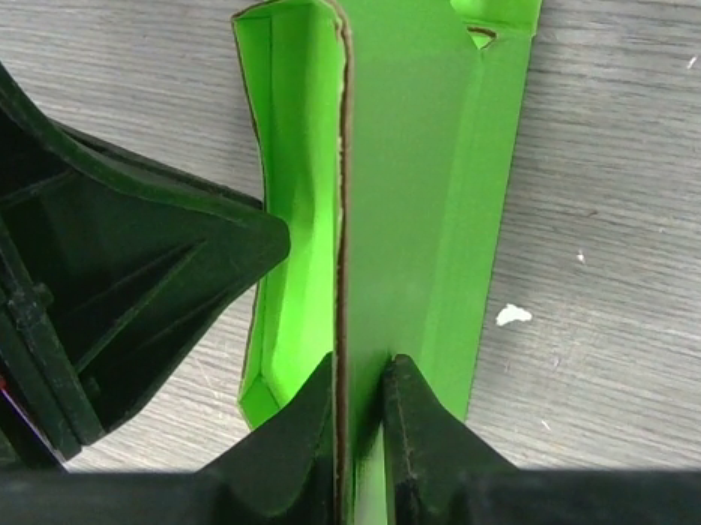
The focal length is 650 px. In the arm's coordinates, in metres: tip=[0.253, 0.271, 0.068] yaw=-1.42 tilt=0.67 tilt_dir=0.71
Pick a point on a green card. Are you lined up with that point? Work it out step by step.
Green card: pixel (386, 35)
Going straight down, the gripper lands at: (440, 292)
Offset right in the picture ≈ 0.014 m (measured in the arm's xy plane; from this camera angle, the point appears left of the landing spot)
Offset up in the picture ≈ 0.071 m
Picture right, in the arm's axes = (cos(yaw), sin(yaw)) = (cos(-1.42), sin(-1.42)) = (0.150, -0.989)
Picture up, in the arm's axes = (-sin(yaw), cos(yaw)) = (0.989, 0.150)
Move = offset right × picture right + offset up × picture up = 0.014 × (0.150, -0.989) + 0.071 × (0.989, 0.150) = (0.072, -0.003) m
New position = tip + move = (0.253, 0.271) + (0.072, -0.003) = (0.325, 0.268) m
Distance to move = √(0.072² + (-0.003)²) = 0.072 m
Lined up (within 0.02 m)? 0.072 ≥ 0.02, so no
